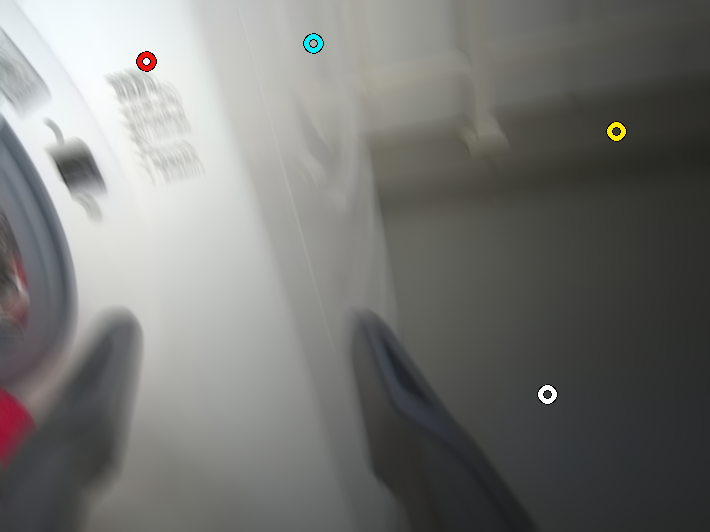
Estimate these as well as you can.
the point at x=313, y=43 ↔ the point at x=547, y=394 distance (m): 0.44
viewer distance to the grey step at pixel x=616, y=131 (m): 0.91
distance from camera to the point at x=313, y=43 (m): 0.36
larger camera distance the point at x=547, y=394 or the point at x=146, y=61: point at x=547, y=394
